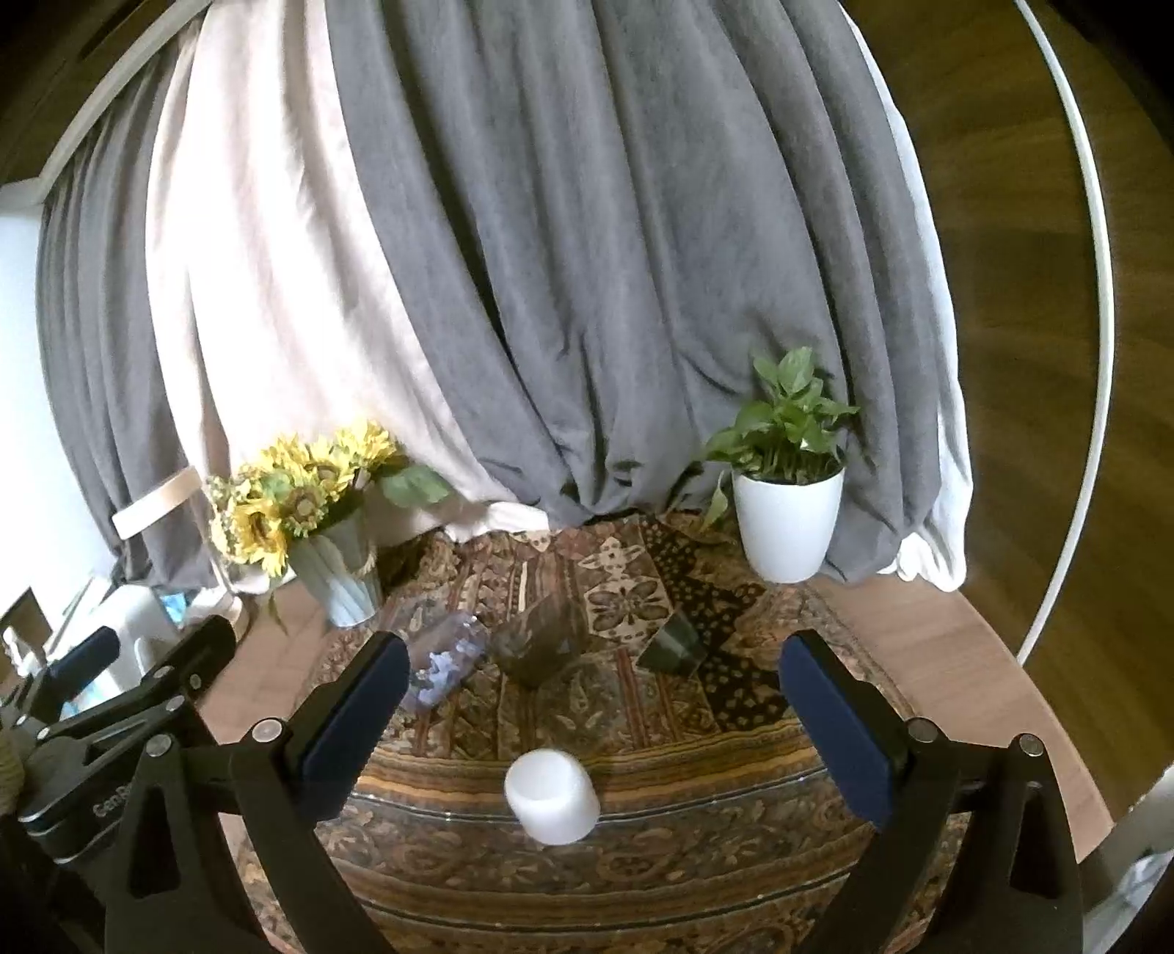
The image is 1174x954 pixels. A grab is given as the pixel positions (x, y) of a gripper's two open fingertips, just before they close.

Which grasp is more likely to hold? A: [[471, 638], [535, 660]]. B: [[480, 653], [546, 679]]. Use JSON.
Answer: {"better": "B", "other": "finger_hits_object"}

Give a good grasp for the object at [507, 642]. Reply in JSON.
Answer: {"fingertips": [[490, 658], [572, 636]]}

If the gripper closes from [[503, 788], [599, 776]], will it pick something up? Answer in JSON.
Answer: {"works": true}

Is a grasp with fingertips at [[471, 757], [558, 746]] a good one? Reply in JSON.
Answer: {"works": false, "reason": "misses"}

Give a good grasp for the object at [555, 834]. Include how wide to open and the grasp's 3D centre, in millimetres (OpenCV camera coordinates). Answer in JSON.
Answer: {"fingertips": [[502, 817], [602, 776]], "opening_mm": 86, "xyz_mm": [-31, 226, 294]}

